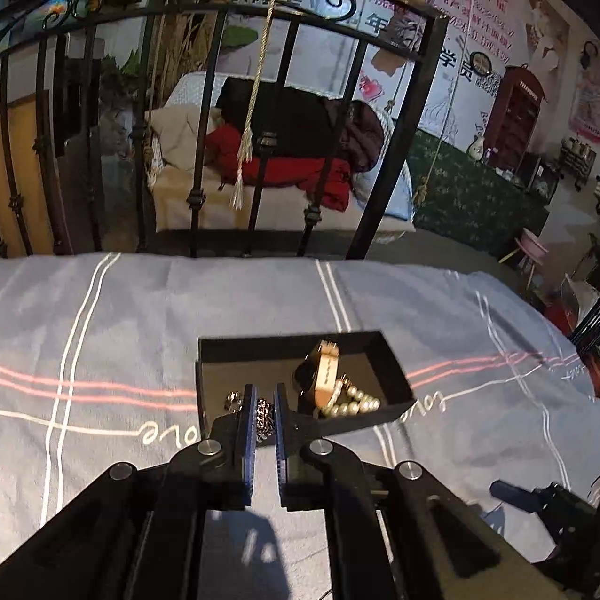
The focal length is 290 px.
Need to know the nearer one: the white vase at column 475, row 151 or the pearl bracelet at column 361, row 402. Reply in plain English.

That would be the pearl bracelet.

